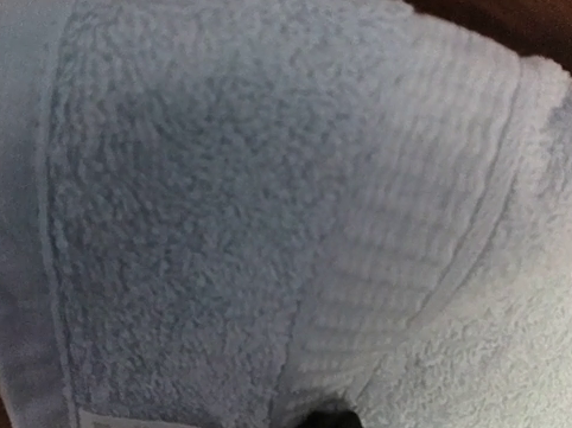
From where this photo was taken, how far away is the spot at 527,198? No need to be exact. Tell me briefly.
That's 7 cm.
What's the length of the vector from the spot at 436,10 to the spot at 515,324? No need to be exact. Tell me briefly.
Looks like 7 cm.
Checking: how far is the spot at 192,215 from the spot at 527,198? No need to be exact. Tell me briefly.
Roughly 7 cm in a straight line.
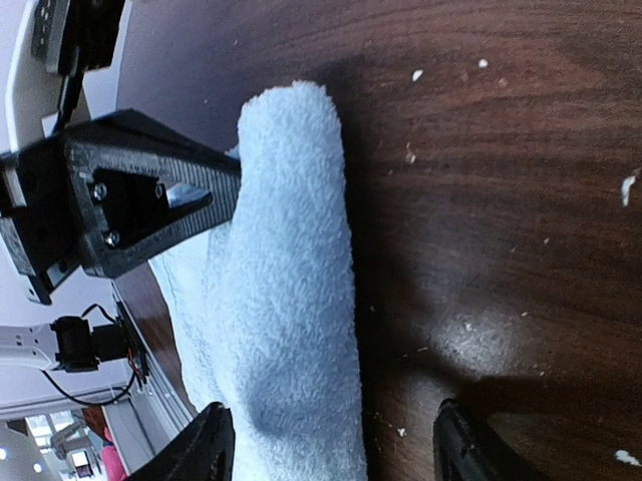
From where this photo was taken, how far away is the spot at 574,165? No need to be exact. Tell me briefly.
That's 6 cm.
What's the length of the vector from the spot at 578,289 to the spot at 277,330? No need to be exact. Tell me briefly.
Looks like 8 cm.
Checking: how far is the spot at 346,260 from the spot at 155,210? No need to be exact. Tell me briefly.
Roughly 10 cm in a straight line.
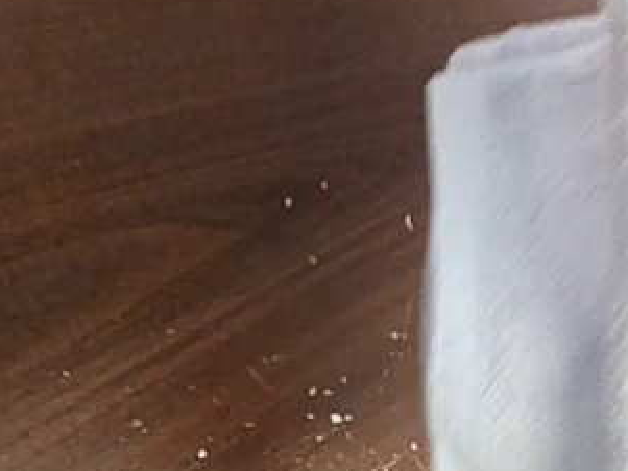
From where this photo was taken, how far away is the spot at 132,178? No need to be exact. Tell me briefly.
That's 25 cm.
What's the length of the vector from the spot at 130,292 to the spot at 560,196? No need to be exact. Tell me briefly.
Looks like 15 cm.
Checking: how far is the spot at 76,290 from the spot at 49,55? No need to be exact. Tell me briefly.
Roughly 9 cm in a straight line.
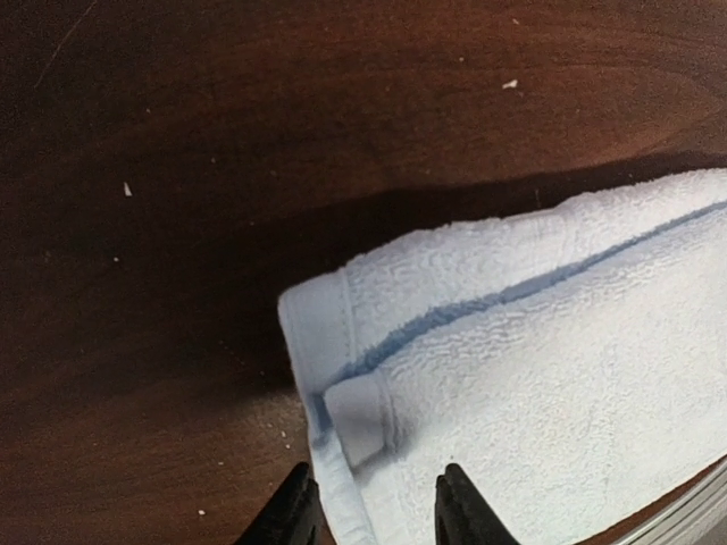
From where this photo was taken, how far away is the spot at 533,243? No need to be exact. Tell me briefly.
That's 11 cm.
What's the length of the vector from the spot at 450,485 to the spot at 51,349? No need to be exact. Tell me briefly.
Looks like 14 cm.
Checking: how far is the spot at 498,233 from the spot at 319,452? No need to be exact. Tell me briefly.
Roughly 9 cm in a straight line.
